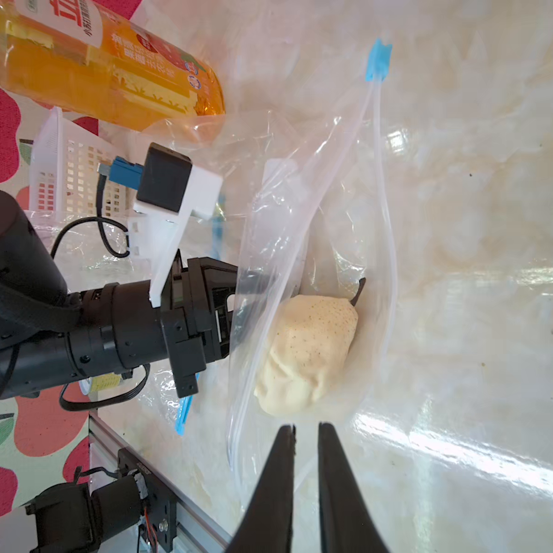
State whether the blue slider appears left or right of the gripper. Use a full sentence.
To bring the tool in line with the blue slider, nudge it right.

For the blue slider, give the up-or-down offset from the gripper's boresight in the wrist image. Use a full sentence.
In the eye-in-hand camera, the up/down gap between the gripper's aim and the blue slider is 11.2 cm up.

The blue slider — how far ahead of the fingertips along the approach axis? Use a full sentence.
The fingertips would draw even with the blue slider after a forward move of 19.1 cm.

